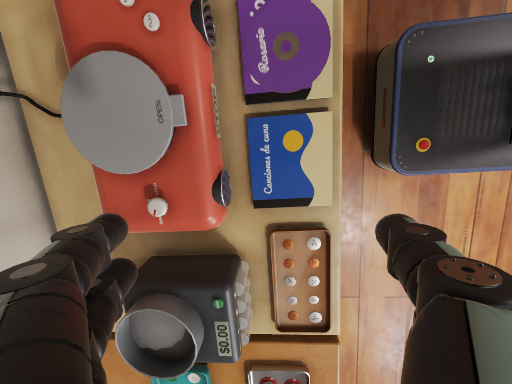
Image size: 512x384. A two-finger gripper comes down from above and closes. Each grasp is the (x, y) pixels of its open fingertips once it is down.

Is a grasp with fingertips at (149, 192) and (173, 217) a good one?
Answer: Yes

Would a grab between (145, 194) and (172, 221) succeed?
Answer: Yes

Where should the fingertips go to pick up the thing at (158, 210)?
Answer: [[151, 190], [171, 218]]

